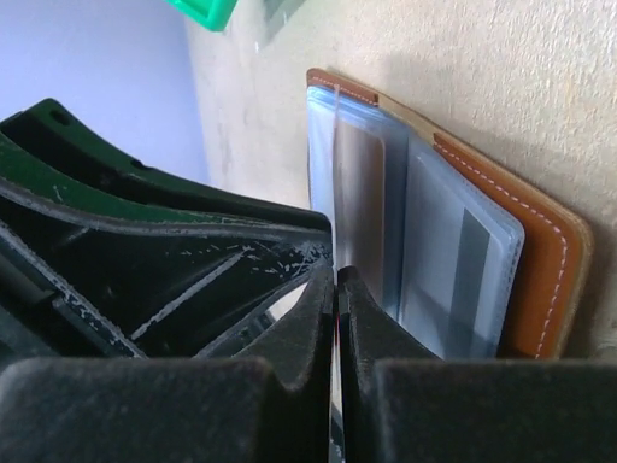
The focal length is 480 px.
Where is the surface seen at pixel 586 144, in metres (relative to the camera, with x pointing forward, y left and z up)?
(0.088, -0.054, 0.017)

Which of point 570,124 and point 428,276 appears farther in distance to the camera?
point 428,276

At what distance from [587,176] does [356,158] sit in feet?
0.290

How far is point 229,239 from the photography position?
0.168 meters

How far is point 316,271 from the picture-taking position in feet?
0.455

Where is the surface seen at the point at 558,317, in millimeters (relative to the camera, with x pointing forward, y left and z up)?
(93, -51, -18)

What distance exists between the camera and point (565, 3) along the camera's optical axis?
8.7 cm

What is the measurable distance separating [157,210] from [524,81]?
120 millimetres

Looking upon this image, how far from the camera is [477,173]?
11.1 centimetres

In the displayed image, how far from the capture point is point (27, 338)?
155mm

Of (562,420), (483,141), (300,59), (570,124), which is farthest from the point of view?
(300,59)

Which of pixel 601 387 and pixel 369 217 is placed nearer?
pixel 601 387

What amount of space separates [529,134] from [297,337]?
0.220 ft

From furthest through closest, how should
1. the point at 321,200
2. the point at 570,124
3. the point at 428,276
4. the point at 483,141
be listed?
the point at 321,200 > the point at 428,276 > the point at 483,141 > the point at 570,124

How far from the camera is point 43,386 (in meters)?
0.035

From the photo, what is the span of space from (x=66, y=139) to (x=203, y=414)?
0.168 m

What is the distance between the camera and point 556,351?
9.7cm

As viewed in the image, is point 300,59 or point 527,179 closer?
point 527,179

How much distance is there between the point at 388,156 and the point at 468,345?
62 mm

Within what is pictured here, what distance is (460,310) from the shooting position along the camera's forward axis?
121 mm

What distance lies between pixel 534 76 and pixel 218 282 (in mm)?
124

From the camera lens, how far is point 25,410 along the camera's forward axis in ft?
0.111

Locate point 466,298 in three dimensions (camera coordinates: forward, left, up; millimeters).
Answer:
(117, -40, -17)
